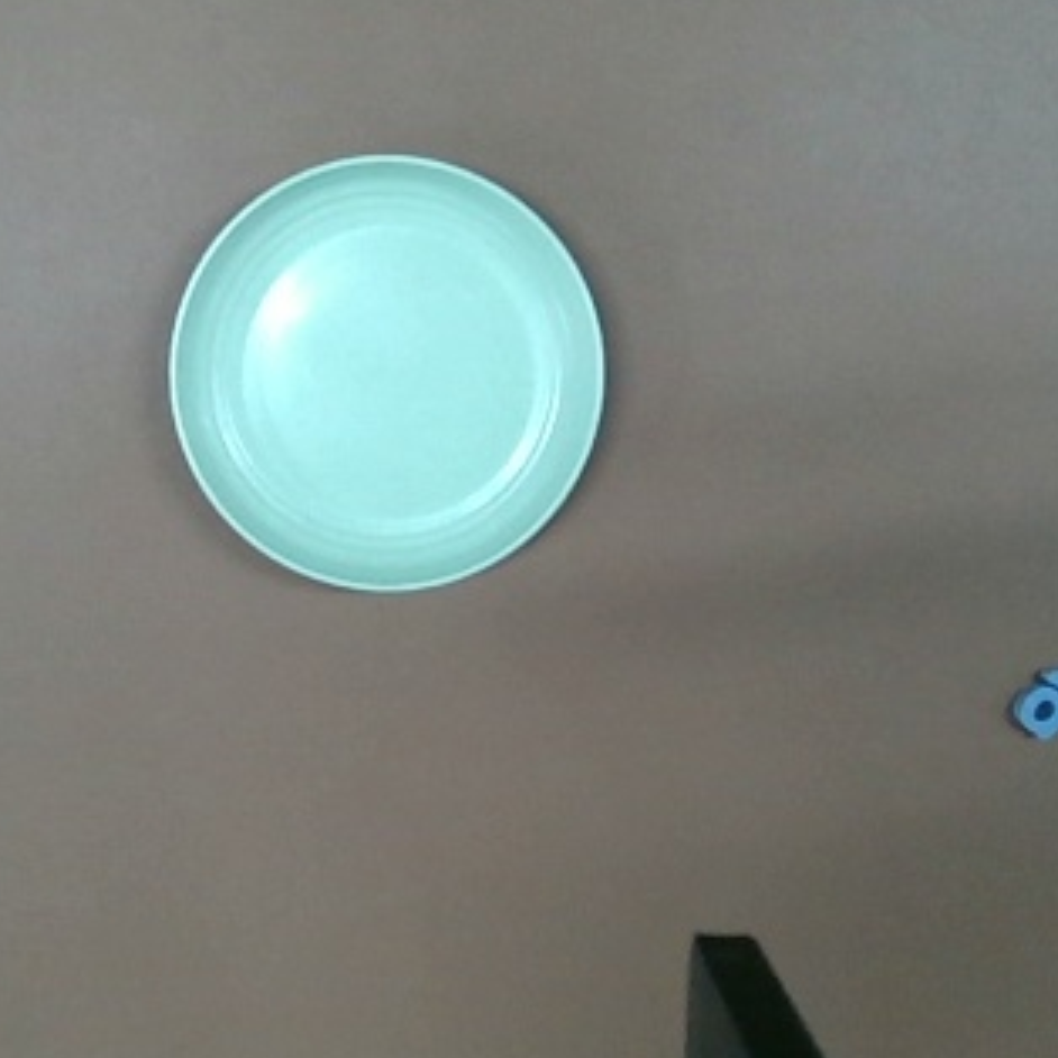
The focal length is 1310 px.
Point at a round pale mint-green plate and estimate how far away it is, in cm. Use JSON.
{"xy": [389, 338], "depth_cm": 61.6}
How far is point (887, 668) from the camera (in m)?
0.648
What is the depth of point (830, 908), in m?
0.668
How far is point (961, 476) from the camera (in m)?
0.634
